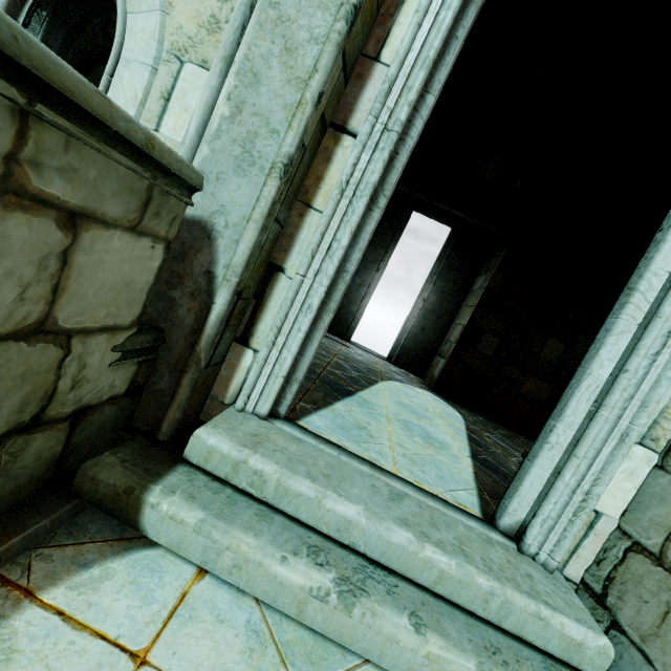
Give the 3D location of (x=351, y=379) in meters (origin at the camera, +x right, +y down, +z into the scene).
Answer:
(0.24, 0.64, 4.93)

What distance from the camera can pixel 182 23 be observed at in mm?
2055

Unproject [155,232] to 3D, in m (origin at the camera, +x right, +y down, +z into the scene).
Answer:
(-0.74, -0.43, 1.39)

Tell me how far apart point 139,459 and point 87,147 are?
135 centimetres

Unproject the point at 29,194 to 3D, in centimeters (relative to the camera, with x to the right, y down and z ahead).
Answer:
(-80, -37, 88)

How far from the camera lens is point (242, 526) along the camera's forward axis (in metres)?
1.53

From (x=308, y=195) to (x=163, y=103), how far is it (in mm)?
1099

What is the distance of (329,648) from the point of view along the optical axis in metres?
1.44

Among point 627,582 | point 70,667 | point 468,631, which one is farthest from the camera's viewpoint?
point 627,582

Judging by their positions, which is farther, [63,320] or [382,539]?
[382,539]

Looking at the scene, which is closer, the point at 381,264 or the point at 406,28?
the point at 406,28

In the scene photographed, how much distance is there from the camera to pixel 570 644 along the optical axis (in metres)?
1.60

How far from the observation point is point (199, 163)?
1.74 meters

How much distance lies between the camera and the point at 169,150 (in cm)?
126

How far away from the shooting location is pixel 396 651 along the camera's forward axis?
4.54ft

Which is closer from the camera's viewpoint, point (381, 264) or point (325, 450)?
point (325, 450)

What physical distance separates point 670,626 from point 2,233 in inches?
117

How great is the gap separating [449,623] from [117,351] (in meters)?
1.95

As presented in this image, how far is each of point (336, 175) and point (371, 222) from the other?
35 centimetres

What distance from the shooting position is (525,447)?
6.18 metres

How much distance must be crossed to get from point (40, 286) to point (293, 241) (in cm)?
131

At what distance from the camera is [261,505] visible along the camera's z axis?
1712 mm

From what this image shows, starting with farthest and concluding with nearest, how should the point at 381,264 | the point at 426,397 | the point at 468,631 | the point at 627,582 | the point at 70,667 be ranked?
the point at 381,264, the point at 426,397, the point at 627,582, the point at 468,631, the point at 70,667
